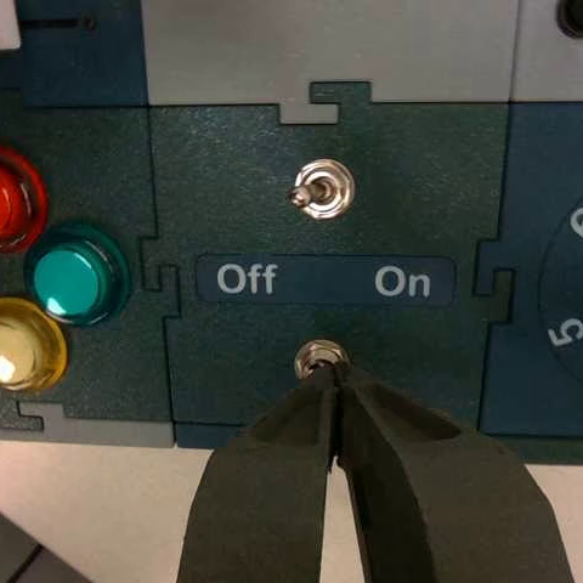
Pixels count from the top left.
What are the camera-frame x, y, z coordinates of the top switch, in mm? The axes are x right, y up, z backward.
(5, 27, -145)
